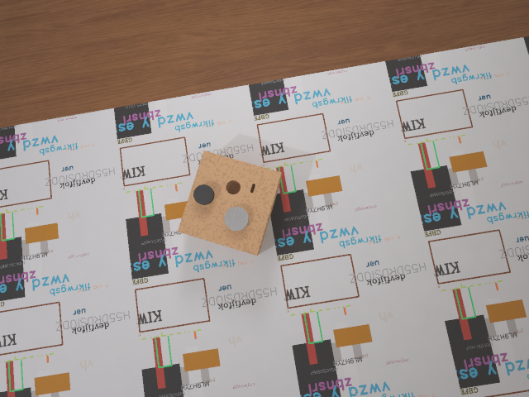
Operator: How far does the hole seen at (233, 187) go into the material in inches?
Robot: 0.9
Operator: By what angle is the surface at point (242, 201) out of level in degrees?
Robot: 0
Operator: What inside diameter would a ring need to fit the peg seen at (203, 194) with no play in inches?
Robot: 1.1
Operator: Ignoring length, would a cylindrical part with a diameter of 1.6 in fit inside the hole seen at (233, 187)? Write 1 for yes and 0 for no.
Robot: 0
